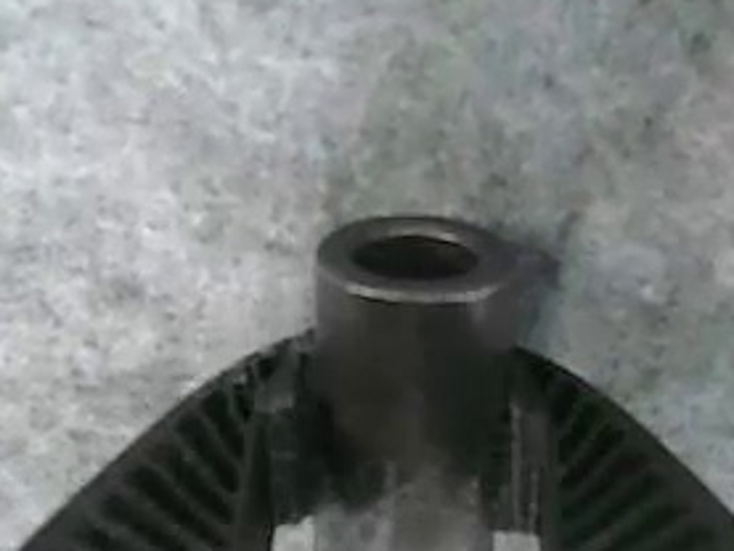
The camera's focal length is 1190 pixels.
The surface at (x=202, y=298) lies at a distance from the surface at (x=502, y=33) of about 41 mm.
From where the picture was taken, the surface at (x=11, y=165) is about 121 mm away.
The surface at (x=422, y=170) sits 116 mm from the camera.
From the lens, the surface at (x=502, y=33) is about 109 mm away.
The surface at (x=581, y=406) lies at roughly 112 mm from the camera.
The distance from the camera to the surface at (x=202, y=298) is 125 mm.
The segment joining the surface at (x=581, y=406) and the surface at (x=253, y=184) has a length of 39 mm.
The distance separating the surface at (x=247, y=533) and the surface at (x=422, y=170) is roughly 38 mm.
